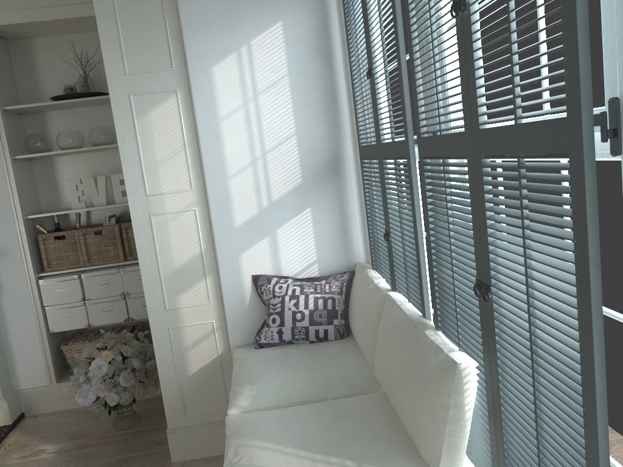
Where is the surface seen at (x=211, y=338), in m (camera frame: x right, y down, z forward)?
(-0.54, 0.56, 2.90)

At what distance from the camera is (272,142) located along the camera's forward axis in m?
2.76

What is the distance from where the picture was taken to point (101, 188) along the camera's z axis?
3.80m

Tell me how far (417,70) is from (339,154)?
1.20 m

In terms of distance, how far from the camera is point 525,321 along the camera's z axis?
112cm

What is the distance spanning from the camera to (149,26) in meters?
2.66

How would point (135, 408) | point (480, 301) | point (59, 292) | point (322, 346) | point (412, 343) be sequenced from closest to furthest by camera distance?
1. point (480, 301)
2. point (412, 343)
3. point (322, 346)
4. point (135, 408)
5. point (59, 292)

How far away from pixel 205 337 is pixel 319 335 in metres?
0.65

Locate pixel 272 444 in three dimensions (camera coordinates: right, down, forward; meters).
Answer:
(-0.13, 0.70, 1.78)

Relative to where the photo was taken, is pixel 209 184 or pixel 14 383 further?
pixel 14 383

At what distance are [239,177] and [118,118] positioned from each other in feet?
2.19

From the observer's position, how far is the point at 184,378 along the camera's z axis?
9.55ft

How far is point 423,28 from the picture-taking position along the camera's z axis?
1663 millimetres

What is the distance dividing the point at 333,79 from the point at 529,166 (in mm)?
1864

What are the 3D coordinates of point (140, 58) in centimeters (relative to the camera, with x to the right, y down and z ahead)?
(-85, -87, 267)

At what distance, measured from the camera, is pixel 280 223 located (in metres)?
2.82

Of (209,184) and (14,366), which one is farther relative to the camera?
(14,366)

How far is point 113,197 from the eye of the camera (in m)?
4.05

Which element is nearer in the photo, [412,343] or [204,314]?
[412,343]

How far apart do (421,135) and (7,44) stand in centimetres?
348

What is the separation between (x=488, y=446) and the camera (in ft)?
4.77

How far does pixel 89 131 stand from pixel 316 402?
8.61 feet

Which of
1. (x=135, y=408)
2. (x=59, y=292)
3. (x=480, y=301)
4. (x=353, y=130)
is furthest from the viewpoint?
(x=59, y=292)
